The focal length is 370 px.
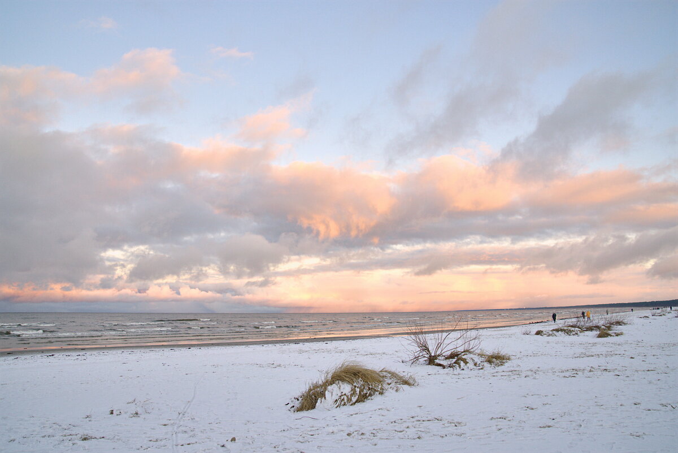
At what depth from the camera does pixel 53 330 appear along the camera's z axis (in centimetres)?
5144

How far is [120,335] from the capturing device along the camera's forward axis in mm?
43969

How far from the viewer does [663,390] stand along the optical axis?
9.10 meters

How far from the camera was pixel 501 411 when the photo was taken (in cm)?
808

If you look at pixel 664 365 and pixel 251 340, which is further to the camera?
pixel 251 340

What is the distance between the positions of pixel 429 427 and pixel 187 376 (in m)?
10.9

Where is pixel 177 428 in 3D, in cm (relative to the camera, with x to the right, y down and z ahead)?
(-352, 439, 813)

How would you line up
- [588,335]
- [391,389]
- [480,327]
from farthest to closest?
[480,327] → [588,335] → [391,389]

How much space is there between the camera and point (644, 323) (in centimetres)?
3912

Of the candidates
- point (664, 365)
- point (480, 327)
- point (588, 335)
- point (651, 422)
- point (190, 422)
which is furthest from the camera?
point (480, 327)

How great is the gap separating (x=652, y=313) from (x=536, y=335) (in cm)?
6932

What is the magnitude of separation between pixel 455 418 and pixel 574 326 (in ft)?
87.3

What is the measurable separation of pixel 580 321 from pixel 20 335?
6626cm

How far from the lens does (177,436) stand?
298 inches

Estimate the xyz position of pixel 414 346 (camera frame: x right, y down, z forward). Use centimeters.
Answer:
(467, 736, 2295)

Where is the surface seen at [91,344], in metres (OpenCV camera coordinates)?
(-21.57, 10.28, 32.53)

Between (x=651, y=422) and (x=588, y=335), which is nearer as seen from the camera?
(x=651, y=422)

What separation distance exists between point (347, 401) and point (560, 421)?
4.56 m

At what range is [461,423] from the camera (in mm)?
7418

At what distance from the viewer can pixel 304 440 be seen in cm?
702

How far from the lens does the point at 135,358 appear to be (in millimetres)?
21625

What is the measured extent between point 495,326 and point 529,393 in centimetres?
5113

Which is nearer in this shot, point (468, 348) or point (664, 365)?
point (664, 365)
